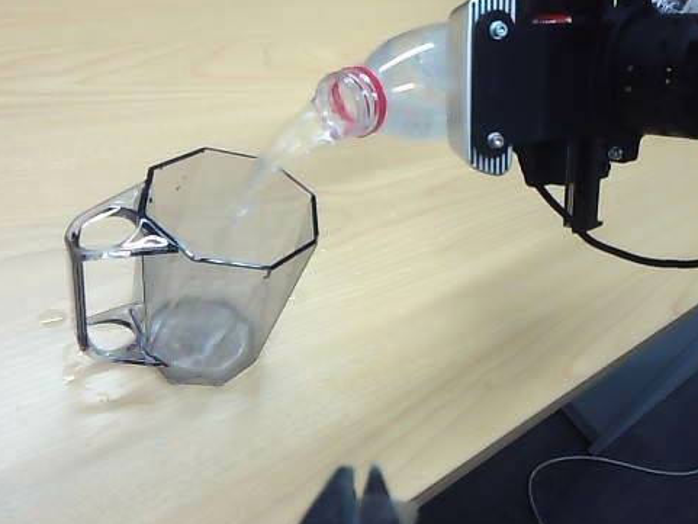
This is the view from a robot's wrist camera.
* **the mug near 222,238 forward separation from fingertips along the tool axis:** 9.1 in
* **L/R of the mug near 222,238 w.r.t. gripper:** left
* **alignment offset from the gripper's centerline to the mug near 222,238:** 3.8 in to the left; 3.6 in down
